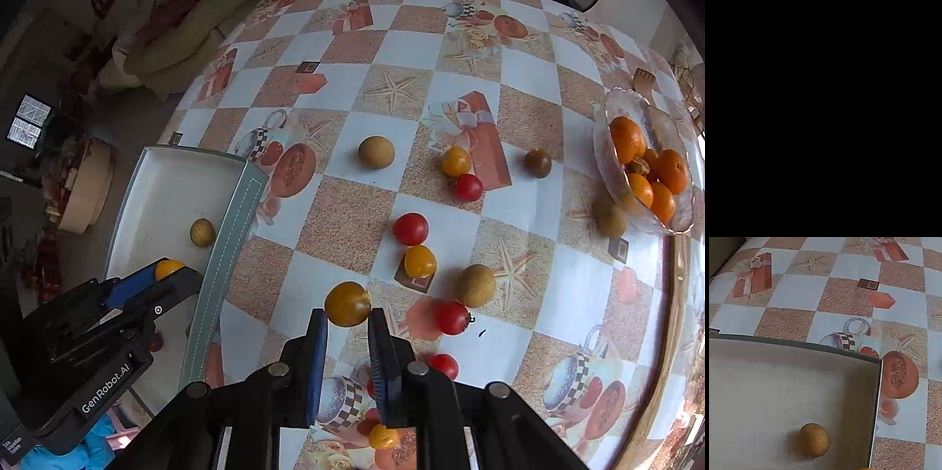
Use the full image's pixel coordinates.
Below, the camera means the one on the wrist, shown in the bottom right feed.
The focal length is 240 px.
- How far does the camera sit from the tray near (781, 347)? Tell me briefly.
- Around 213 mm.
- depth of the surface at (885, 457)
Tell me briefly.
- Around 181 mm.
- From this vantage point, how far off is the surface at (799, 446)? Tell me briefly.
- 185 mm, roughly.
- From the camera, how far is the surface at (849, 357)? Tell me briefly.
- Depth: 202 mm.
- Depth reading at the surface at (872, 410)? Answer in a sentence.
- It's about 173 mm away.
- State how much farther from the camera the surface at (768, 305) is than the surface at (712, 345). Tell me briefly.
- by 60 mm
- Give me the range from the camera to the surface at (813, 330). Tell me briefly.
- About 260 mm from the camera.
